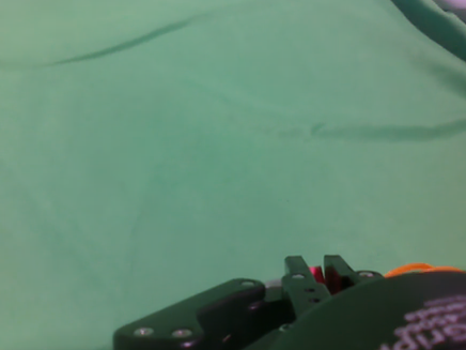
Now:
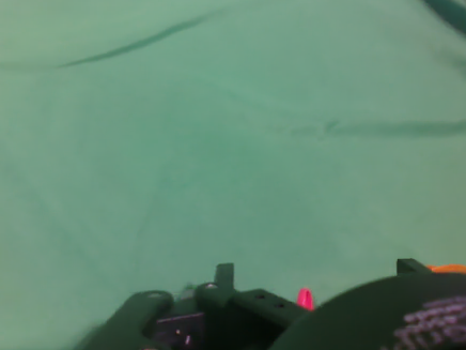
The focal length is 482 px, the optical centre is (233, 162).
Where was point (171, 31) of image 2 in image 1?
[160, 31]
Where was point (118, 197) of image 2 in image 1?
[109, 198]
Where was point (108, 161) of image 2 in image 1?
[99, 161]
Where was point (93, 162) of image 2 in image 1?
[84, 162]
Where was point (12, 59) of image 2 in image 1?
out of view
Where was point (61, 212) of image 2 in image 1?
[52, 213]
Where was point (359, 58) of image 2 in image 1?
[342, 62]
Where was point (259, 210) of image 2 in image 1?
[250, 211]
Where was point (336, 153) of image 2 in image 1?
[322, 155]
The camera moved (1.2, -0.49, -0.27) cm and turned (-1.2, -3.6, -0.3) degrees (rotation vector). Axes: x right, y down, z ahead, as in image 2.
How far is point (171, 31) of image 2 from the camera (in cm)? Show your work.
In image 1: (160, 31)
Lens distortion: small
With the camera's turn undone = (160, 31) rotated by (1.2, 3.6, 0.3) degrees = (191, 21)
Shift in x = 191 - 171 = 20 px
Pixels from centre = 191 - 233 = -42 px
Depth = (focal length × move right - pixels from centre × move ahead) / shift = (482 × 1.2 - (-42) × (-0.27)) / 20 = (578.4 - 11.34) / 20 = 567.06 / 20 = 28.4 cm
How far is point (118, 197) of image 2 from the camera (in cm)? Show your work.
In image 1: (109, 198)
Lens distortion: small
With the camera's turn undone = (109, 198) rotated by (1.2, 3.6, 0.3) degrees = (141, 187)
Shift in x = 141 - 118 = 23 px
Pixels from centre = 141 - 233 = -92 px
Depth = (focal length × move right - pixels from centre × move ahead) / shift = (482 × 1.2 - (-92) × (-0.27)) / 23 = (578.4 - 24.84) / 23 = 553.56 / 23 = 24.1 cm
